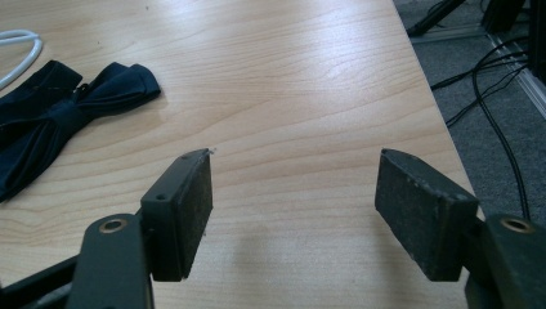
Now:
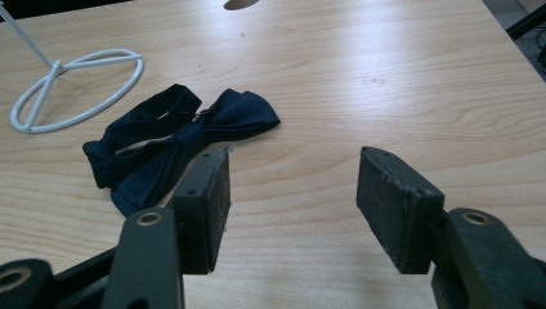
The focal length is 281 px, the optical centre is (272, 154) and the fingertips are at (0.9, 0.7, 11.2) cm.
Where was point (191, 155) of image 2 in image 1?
[70, 133]
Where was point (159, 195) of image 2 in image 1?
[26, 175]
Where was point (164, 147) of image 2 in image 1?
[32, 125]
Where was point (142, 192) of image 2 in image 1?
[5, 174]
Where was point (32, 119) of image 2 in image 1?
out of view
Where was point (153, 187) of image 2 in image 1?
[16, 167]
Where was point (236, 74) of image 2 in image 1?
[132, 48]
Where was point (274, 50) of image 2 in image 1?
[174, 21]
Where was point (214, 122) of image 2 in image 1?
[90, 97]
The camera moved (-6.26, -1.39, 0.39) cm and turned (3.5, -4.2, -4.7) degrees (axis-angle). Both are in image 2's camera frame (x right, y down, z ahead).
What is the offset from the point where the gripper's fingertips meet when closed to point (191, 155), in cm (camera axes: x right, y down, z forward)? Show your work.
Match in image 1: (70, 133)
Lens distortion: small
Corrected for the turn = (70, 133) rotated by (-3.5, 4.2, 4.7) degrees = (102, 136)
Parallax in x = 102 - 191 = -89 px
Pixels from centre = 102 - 272 = -170 px
Depth = (focal length · move right - pixels from centre · move ahead) / parallax = (281 · (-6.26) - (-170) · 0.39) / (-89) = (-1759.06 - (-66.3)) / (-89) = -1692.76 / (-89) = 19.0 cm
Right of the camera = (x - centre x) · depth / focal length = (191 - 272) · 19.0 / 281 = -5.5 cm
Down from the camera = (y - centre y) · depth / focal length = (155 - 154) · 19.0 / 281 = 0.1 cm
From the fingertips = (right, down, depth) - fingertips = (-5.5, 0.1, 19.0) - (0.9, 0.7, 11.2) = (-6.4, -0.6, 7.8) cm
Between the fingers? no
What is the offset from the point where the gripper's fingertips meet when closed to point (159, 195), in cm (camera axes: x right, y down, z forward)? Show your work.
Match in image 1: (26, 175)
Lens distortion: small
Corrected for the turn = (26, 175) rotated by (-3.5, 4.2, 4.7) degrees = (58, 172)
Parallax in x = 58 - 159 = -101 px
Pixels from centre = 58 - 272 = -214 px
Depth = (focal length · move right - pixels from centre · move ahead) / parallax = (281 · (-6.26) - (-214) · 0.39) / (-101) = (-1759.06 - (-83.46)) / (-101) = -1675.6 / (-101) = 16.6 cm
Right of the camera = (x - centre x) · depth / focal length = (159 - 272) · 16.6 / 281 = -6.7 cm
Down from the camera = (y - centre y) · depth / focal length = (195 - 154) · 16.6 / 281 = 2.4 cm
From the fingertips = (right, down, depth) - fingertips = (-6.7, 2.4, 16.6) - (0.9, 0.7, 11.2) = (-7.6, 1.7, 5.4) cm
Between the fingers? no
